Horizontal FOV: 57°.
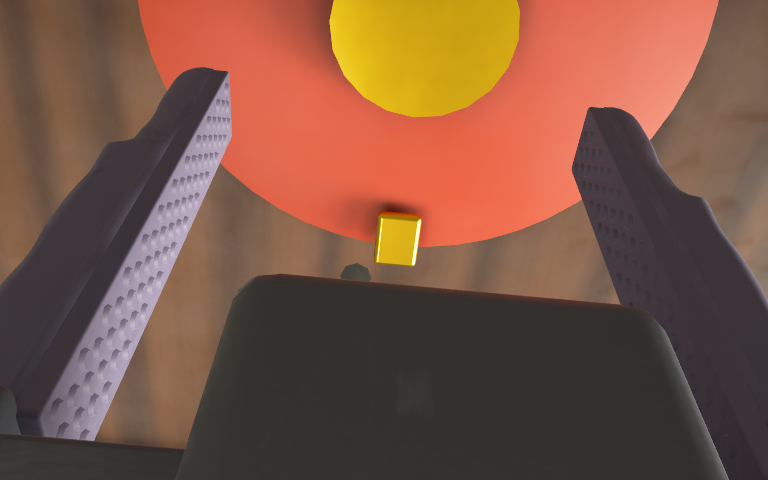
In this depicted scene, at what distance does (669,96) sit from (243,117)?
142 millimetres

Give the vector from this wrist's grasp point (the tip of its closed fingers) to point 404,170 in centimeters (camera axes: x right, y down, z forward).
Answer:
(0.2, 0.3, 8.3)

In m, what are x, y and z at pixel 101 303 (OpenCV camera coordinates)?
(-0.037, 0.008, 0.095)

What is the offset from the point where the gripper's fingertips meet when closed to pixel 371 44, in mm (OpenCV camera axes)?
(-9, -31, 47)

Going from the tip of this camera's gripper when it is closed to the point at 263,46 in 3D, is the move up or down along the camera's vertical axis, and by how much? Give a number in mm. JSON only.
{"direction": "up", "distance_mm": 33}

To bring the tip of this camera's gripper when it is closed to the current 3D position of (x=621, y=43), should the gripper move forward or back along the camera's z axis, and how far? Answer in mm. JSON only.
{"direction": "forward", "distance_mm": 55}

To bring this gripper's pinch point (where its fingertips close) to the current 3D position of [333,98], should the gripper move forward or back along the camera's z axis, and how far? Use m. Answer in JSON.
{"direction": "forward", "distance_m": 0.068}

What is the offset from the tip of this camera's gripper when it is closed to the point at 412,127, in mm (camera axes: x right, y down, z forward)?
(4, -10, 73)

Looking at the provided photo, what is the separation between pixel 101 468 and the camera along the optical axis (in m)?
0.06

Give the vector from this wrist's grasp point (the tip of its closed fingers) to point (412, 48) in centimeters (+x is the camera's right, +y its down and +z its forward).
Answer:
(0.3, -3.0, 4.7)

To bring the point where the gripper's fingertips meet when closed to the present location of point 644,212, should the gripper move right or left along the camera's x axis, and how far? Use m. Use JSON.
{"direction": "right", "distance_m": 0.041}

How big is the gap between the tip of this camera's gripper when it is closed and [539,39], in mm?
78

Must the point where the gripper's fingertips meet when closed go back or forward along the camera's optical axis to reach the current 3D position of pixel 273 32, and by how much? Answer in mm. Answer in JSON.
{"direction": "forward", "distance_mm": 56}

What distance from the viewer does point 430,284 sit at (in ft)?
1.26

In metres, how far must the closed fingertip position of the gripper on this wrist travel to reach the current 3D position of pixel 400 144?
0.08

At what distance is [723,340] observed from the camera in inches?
3.91

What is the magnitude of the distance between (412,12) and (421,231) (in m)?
0.09

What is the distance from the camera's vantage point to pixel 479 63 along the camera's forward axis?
0.22 meters

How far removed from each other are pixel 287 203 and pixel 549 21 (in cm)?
11.2

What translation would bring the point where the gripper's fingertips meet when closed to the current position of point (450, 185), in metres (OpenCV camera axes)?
(0.018, 0.008, 0.086)
